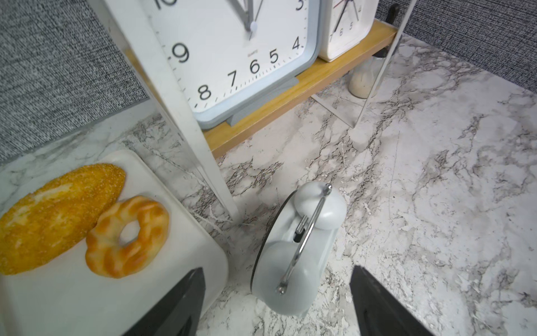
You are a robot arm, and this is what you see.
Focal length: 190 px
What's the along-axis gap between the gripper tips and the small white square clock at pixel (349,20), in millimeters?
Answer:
The gripper's remaining advance to be level with the small white square clock at pixel (349,20) is 169 mm.
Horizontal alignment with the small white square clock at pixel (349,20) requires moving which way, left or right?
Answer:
The side of the gripper that the small white square clock at pixel (349,20) is on is the right.
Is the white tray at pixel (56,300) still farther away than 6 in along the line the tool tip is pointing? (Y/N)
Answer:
N
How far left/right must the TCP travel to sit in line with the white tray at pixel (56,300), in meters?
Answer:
The lateral move that lines the hand up with the white tray at pixel (56,300) is 0.265 m left.
